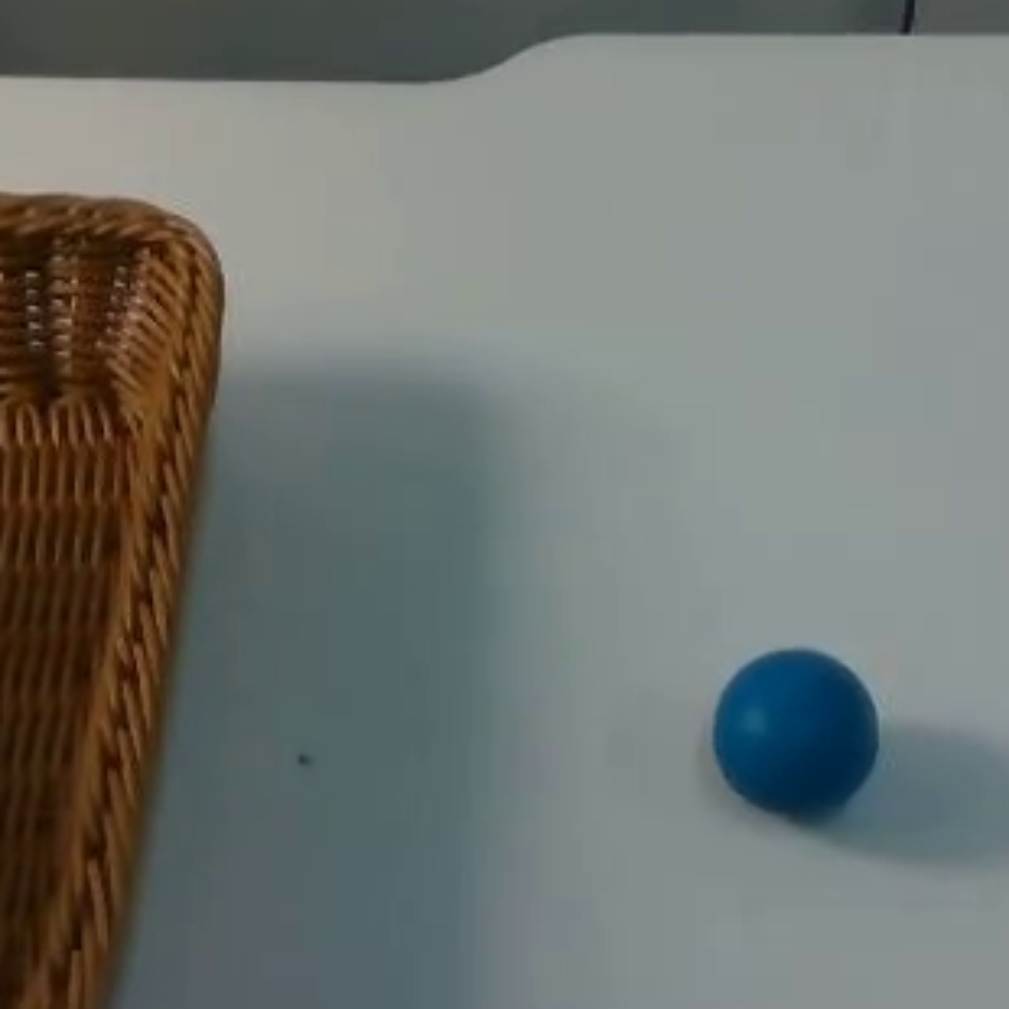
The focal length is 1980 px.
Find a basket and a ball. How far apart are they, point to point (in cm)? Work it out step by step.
Basket: pixel (157, 571), depth ≈ 50.3 cm
Ball: pixel (792, 733), depth ≈ 50.0 cm
Offset across the image ≈ 16.6 cm
Depth offset = 50.3 − 50.0 = 0.3 cm
Straight-line distance = √(offset across the image² + depth offset²) = √(16.6² + 0.3²) = 16.6 cm
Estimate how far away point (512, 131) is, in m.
0.69
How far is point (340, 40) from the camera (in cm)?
75.4
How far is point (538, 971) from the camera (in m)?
0.50
